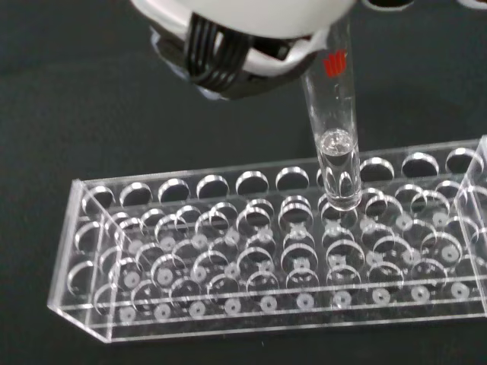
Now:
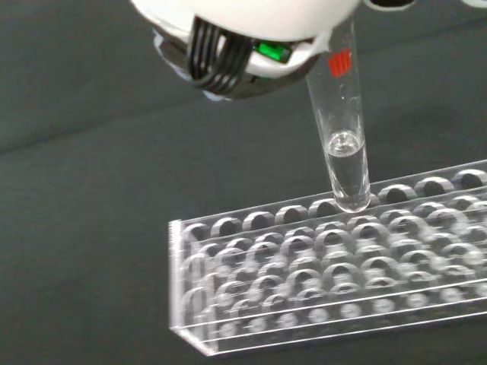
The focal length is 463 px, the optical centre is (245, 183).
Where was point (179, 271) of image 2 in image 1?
[75, 240]
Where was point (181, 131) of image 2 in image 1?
[117, 85]
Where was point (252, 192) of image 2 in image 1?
[185, 161]
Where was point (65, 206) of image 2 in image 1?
out of view
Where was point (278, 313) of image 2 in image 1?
[192, 299]
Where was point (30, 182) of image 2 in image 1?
out of view
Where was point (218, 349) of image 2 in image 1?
[118, 333]
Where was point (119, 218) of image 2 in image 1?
[31, 175]
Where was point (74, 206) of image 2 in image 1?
out of view
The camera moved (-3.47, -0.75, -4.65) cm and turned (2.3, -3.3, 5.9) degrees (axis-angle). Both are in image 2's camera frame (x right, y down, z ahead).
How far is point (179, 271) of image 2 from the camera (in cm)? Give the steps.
Match in image 1: (75, 240)
Lens distortion: small
With the camera's turn undone = (75, 240) rotated by (-2.3, 3.3, -5.9) degrees = (111, 273)
Shift in x = 111 - 179 = -68 px
Pixels from centre = 111 - 245 = -134 px
Depth = (focal length × move right - pixels from centre × move ahead) / shift = (463 × (-3.47) - (-134) × (-4.65)) / (-68) = (-1606.61 - 623.1) / (-68) = -2229.71 / (-68) = 32.8 cm
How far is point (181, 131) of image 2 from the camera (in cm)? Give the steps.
Match in image 1: (117, 85)
Lens distortion: small
With the camera's turn undone = (117, 85) rotated by (-2.3, 3.3, -5.9) degrees = (138, 117)
Shift in x = 138 - 181 = -43 px
Pixels from centre = 138 - 245 = -107 px
Depth = (focal length × move right - pixels from centre × move ahead) / shift = (463 × (-3.47) - (-107) × (-4.65)) / (-43) = (-1606.61 - 497.55) / (-43) = -2104.16 / (-43) = 48.9 cm
